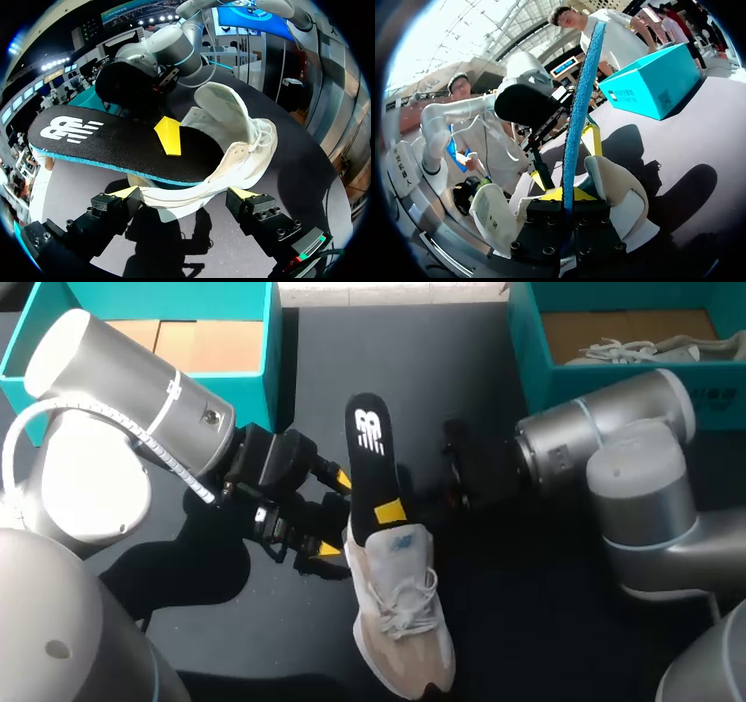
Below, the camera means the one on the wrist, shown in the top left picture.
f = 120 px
Input: Which is farther away in this picture, the insole located at x=116, y=142 or point x=261, y=103?
Output: point x=261, y=103
Input: What's farther from the viewpoint: point x=97, y=84 or point x=88, y=170?
Output: point x=88, y=170
Input: What's the camera's distance to point x=190, y=100? Answer in cm. Leave out the unit.
Output: 43.5
Input: camera to point x=110, y=102 distance pls
Answer in cm. Leave out the unit.
Output: 15.5
Input: Judge whether point x=115, y=191 lies more than 10 cm away from the camera. Return a boolean.
Output: True
Input: How far is point x=97, y=84 located from the insole located at x=116, y=142? Answer in cm. Leave out the unit.
Output: 11.0
